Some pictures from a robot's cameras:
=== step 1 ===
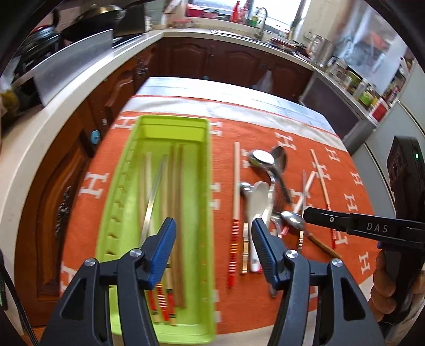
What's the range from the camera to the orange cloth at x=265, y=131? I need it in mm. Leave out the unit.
342

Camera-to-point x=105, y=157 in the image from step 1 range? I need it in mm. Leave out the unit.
235

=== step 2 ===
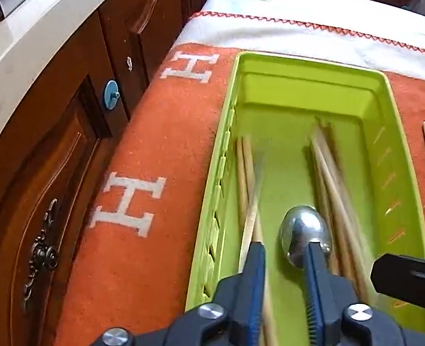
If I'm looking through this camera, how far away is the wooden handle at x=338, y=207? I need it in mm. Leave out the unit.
185

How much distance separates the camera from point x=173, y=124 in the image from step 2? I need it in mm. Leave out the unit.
245

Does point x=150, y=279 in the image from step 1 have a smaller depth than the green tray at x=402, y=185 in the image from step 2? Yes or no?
Yes.

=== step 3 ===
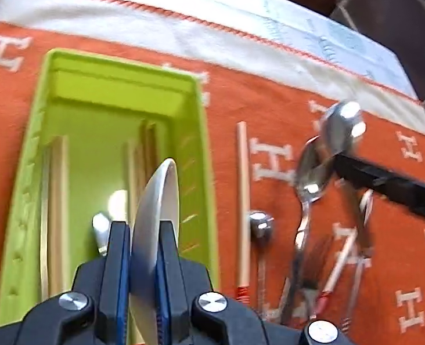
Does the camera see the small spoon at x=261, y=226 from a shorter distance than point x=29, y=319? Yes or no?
No.

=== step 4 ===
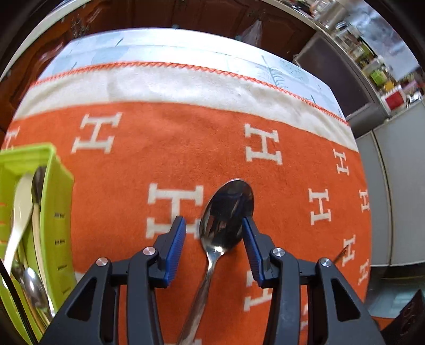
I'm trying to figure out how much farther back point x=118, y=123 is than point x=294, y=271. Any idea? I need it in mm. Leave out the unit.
71

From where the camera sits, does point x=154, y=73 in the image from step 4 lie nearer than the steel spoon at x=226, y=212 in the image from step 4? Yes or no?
No.

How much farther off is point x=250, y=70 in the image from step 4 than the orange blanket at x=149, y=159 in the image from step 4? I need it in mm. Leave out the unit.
79

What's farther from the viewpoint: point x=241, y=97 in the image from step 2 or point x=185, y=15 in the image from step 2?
point x=185, y=15 in the image from step 2

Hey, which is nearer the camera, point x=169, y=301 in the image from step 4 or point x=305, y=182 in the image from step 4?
point x=169, y=301 in the image from step 4

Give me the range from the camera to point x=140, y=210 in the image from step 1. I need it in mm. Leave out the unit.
199

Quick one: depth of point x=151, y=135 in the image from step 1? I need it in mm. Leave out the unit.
266

